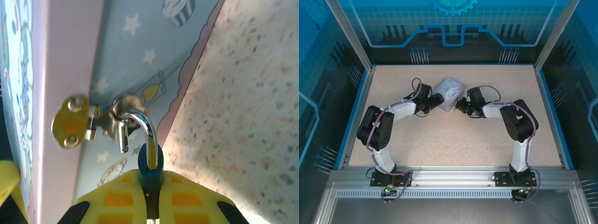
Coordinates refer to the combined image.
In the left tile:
the brass hasp @ (x=70, y=122) depth (from camera):
6.5 cm
closer one (point (x=9, y=206), the small blue padlock @ (x=150, y=164)):
the small blue padlock @ (x=150, y=164)
point-to-point distance point (x=163, y=105)–the brass hasp @ (x=70, y=122):
4.8 cm
point (x=163, y=108) compared to the pale blue cartoon tin @ (x=135, y=41), nearer:
the pale blue cartoon tin @ (x=135, y=41)
